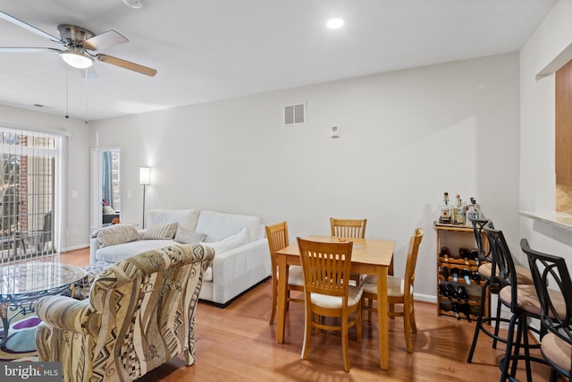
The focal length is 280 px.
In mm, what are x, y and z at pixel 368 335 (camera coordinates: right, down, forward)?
(758, 1320, 2578)

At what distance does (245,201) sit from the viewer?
442 cm

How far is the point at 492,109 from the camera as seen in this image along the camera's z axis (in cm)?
301

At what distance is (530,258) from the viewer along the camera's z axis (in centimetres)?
135

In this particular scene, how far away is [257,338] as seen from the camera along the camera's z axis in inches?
99.9

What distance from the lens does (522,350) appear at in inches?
94.6

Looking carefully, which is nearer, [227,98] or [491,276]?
[491,276]

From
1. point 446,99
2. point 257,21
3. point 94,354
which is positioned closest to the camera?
point 94,354

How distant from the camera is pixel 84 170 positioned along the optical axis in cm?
597

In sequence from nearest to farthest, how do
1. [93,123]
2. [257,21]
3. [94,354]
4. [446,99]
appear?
[94,354], [257,21], [446,99], [93,123]

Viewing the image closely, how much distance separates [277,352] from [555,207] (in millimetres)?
2726

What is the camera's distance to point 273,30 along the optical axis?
2543 millimetres

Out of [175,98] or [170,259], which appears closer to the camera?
[170,259]

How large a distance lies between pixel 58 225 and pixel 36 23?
4.41 meters

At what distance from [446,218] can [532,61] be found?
1.65 metres

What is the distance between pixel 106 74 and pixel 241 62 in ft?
5.84

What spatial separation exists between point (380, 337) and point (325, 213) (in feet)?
6.24

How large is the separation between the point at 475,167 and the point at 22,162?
7.00 metres

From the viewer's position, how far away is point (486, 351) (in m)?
2.32

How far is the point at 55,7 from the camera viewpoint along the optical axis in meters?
2.20

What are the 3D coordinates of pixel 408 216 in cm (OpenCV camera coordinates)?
(147, 30, 336)

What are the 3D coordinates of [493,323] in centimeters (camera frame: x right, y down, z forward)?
(206, 131, 279)

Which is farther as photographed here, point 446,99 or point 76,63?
point 446,99
